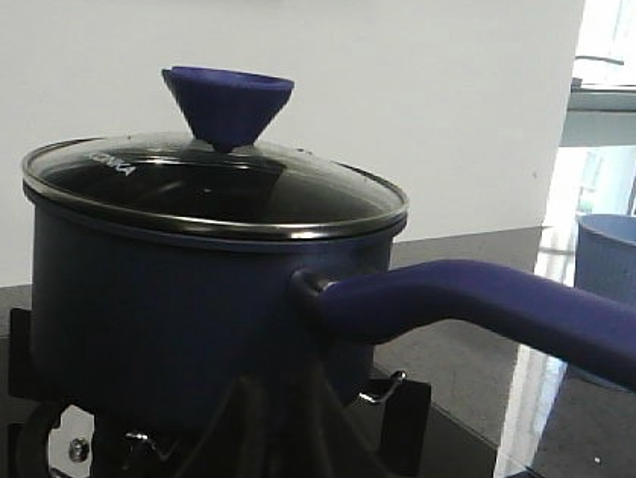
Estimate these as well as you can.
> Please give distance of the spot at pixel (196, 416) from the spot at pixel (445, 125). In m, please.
About 0.570 metres.
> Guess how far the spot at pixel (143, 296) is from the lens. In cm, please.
About 26.6 centimetres.
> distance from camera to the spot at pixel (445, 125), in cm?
About 78.6 centimetres.
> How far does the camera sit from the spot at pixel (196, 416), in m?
About 0.276 metres.
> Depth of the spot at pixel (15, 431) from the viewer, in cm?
About 38.5 centimetres.
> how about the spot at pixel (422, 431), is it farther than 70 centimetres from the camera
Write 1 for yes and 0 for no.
0
